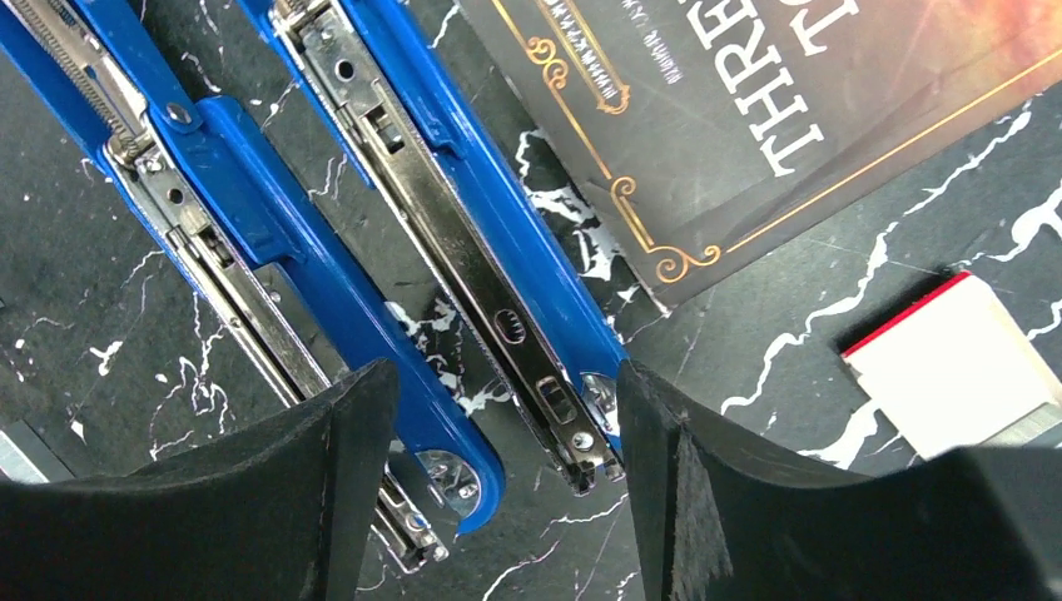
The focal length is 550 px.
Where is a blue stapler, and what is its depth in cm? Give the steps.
Position in the image: (185, 157)
Edge pixels: (201, 294), (314, 208)
Size in pixels = sqrt((314 - 201)^2 + (294 - 208)^2) = 142 px
Actual size: about 3.7 cm
Distance = focal length * actual size / size in pixels = 550 * 3.7 / 142 = 14.3 cm
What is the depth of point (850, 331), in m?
0.157
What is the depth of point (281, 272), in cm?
14.4
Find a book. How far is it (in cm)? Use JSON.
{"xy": [732, 113], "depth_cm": 13.3}
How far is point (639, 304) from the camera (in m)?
0.161
